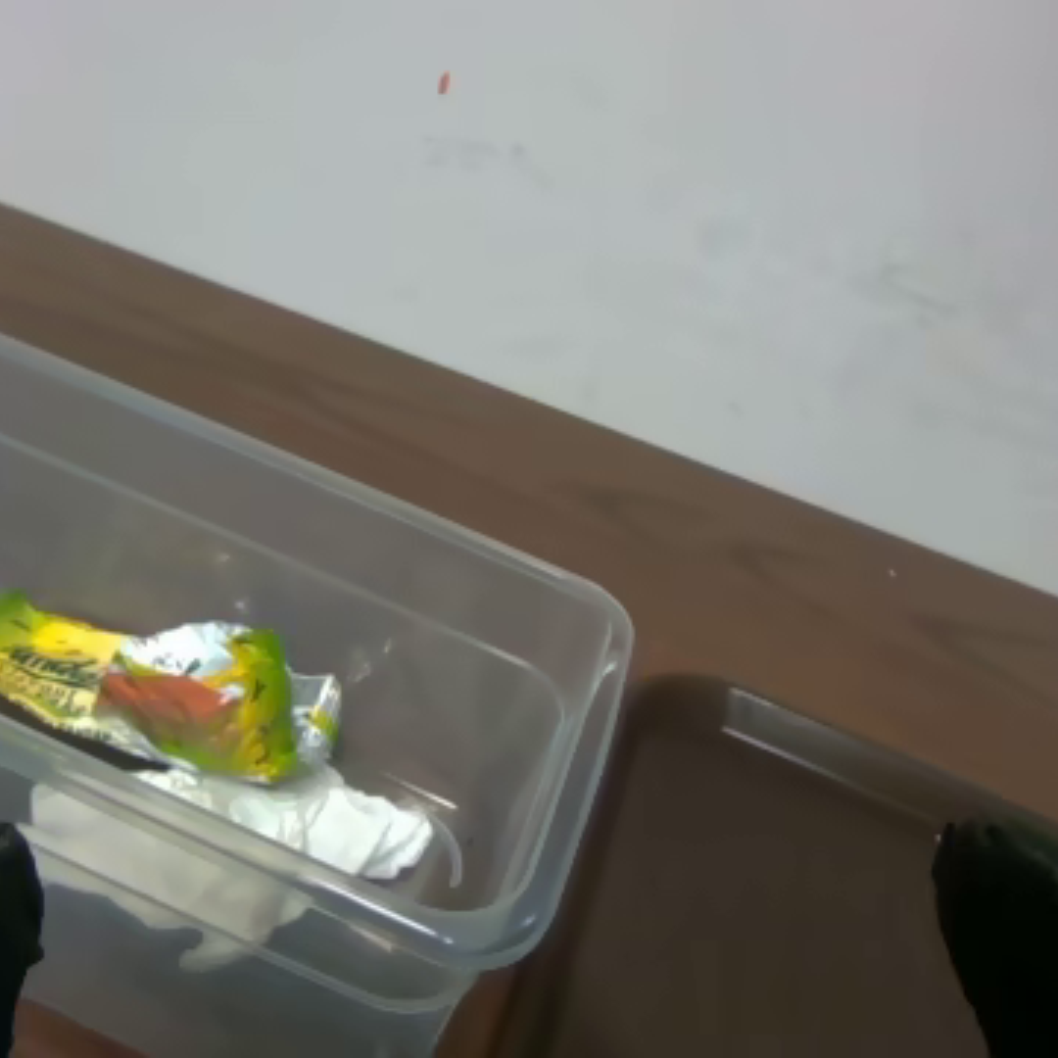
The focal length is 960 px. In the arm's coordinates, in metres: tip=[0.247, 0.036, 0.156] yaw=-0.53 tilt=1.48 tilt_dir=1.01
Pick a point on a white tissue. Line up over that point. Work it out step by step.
White tissue: at (330, 821)
Going straight down, the gripper lands: below the image
Gap right in the image: about -0.003 m
Gap up in the image: about 0.129 m
Image right, in the arm's axes = (cos(yaw), sin(yaw)) = (cos(-0.53), sin(-0.53)) = (0.863, -0.506)
Image up, in the arm's axes = (-sin(yaw), cos(yaw)) = (0.506, 0.863)
Move = gap right * image right + gap up * image up = -0.003 * (0.863, -0.506) + 0.129 * (0.506, 0.863) = (0.063, 0.113) m
New position = tip + move = (0.247, 0.036) + (0.063, 0.113) = (0.310, 0.149) m
Length of the move = sqrt(0.063^2 + 0.113^2) = 0.129 m
Lined up to begin with (within 0.02 m)? 0.129 >= 0.02, so no
